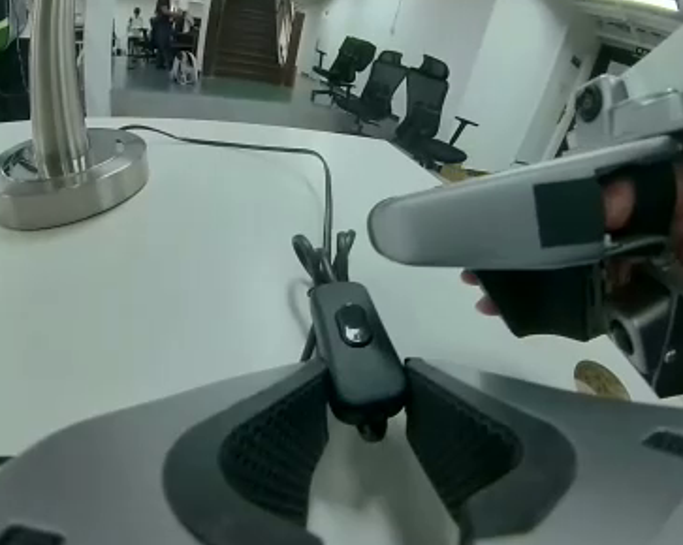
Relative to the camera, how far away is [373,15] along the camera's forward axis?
3.21 meters

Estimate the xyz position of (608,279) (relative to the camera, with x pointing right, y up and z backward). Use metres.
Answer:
(0.116, -0.007, -0.096)

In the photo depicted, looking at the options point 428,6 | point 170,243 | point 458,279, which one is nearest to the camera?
point 170,243

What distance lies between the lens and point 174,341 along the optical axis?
0.13 meters

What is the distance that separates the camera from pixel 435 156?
2143 mm

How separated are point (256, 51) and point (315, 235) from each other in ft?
17.70

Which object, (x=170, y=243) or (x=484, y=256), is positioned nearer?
(x=484, y=256)

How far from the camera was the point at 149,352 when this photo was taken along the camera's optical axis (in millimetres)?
125

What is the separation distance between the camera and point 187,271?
0.17 m

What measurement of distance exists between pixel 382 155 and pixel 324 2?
21.073ft

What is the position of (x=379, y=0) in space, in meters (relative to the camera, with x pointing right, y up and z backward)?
(0.512, 4.010, -3.031)

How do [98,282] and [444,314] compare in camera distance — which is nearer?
[98,282]

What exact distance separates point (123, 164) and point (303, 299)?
0.19 meters

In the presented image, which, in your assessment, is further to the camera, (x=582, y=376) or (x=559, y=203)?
(x=582, y=376)

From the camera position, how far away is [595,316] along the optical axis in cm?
10.8

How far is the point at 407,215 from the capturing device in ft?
0.30

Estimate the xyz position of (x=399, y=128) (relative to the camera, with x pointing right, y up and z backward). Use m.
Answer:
(0.489, 1.210, -2.158)

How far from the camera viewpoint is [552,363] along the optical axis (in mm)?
170

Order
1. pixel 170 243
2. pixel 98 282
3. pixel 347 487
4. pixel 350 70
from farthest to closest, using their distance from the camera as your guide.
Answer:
pixel 350 70
pixel 170 243
pixel 98 282
pixel 347 487

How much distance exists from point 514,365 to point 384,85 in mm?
3220

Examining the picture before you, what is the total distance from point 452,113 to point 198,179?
3.21 meters

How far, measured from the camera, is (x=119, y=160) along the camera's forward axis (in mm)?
192

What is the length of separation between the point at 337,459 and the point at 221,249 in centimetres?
14.6
